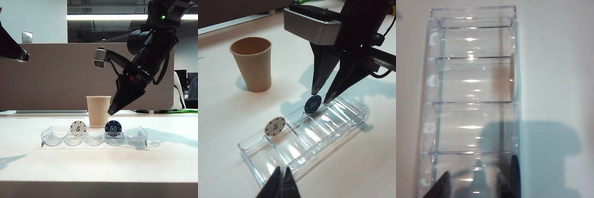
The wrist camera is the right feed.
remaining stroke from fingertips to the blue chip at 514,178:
0.025 metres.
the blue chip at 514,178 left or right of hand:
Right.
